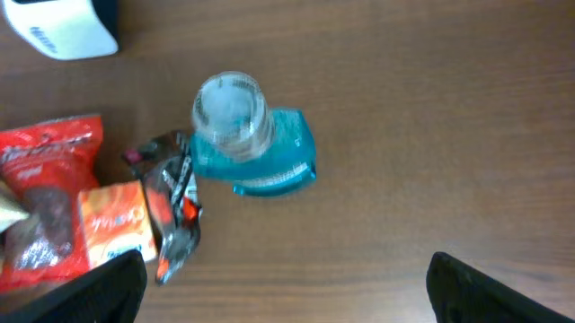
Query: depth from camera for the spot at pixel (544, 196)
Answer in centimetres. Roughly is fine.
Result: Around 27 centimetres.
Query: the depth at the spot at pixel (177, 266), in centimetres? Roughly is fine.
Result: Around 26 centimetres.
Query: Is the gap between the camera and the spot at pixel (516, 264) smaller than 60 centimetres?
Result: Yes.
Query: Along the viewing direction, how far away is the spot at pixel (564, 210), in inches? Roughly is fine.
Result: Around 10 inches.
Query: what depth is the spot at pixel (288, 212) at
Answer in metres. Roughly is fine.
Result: Around 0.29 metres.
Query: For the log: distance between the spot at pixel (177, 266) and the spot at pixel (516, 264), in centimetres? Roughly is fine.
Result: Around 31 centimetres.
